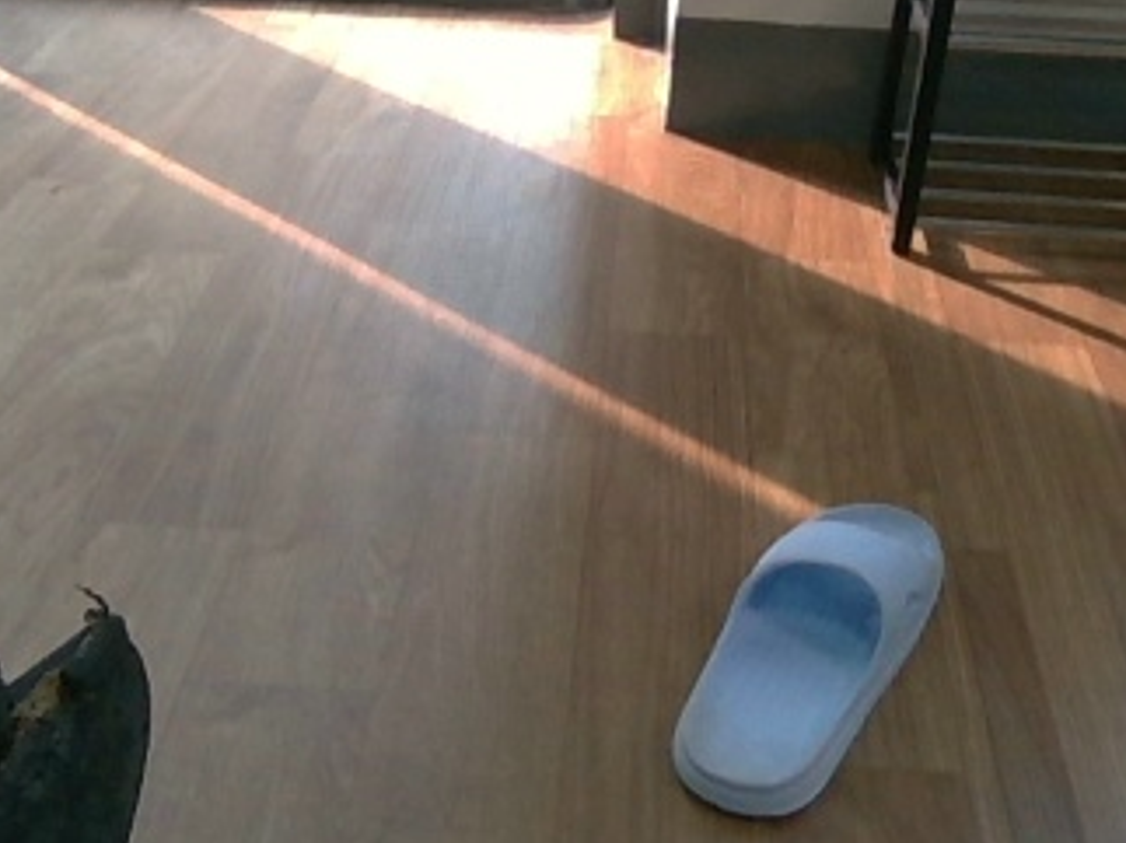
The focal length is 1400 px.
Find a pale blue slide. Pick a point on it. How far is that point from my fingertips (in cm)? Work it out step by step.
Where the fingertips would meet: pixel (698, 667), depth ≈ 10.2 cm
Pale blue slide: pixel (830, 613), depth ≈ 74.9 cm
Forward = object depth - fingertip depth = 74.9 - 10.2 = 64.7 cm
Right of the fingertips ≈ 12.8 cm
Down from the fingertips ≈ 10.7 cm
Total distance = √(forward² + right² + down²) = √(64.7² + 12.8² + 10.7²) = 66.8 cm
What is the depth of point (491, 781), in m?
0.713
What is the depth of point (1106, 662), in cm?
78.7
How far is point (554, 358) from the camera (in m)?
1.023
